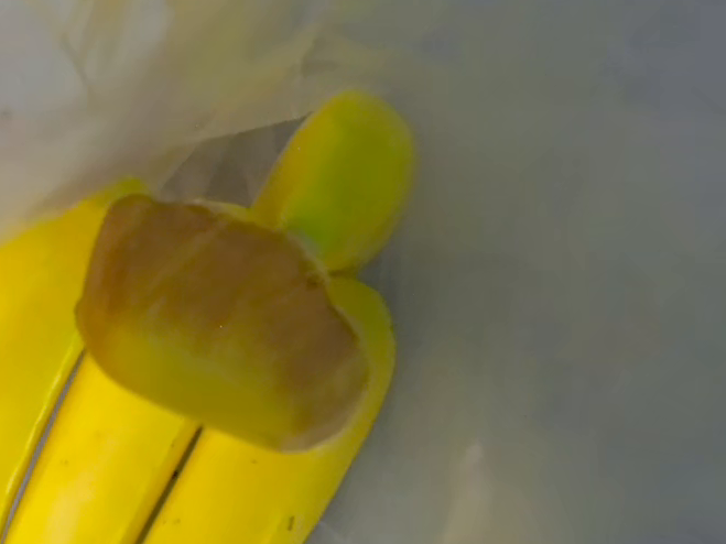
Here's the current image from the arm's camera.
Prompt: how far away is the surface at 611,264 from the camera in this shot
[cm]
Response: Its depth is about 18.6 cm.

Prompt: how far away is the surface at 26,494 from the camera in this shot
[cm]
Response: Its depth is about 16.2 cm.

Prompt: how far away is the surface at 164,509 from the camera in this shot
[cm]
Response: Its depth is about 16.4 cm.

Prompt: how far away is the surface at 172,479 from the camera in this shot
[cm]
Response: Its depth is about 16.4 cm.

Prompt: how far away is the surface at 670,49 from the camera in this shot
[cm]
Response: Its depth is about 18.4 cm.

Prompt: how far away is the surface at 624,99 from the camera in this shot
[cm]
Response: Its depth is about 18.7 cm.

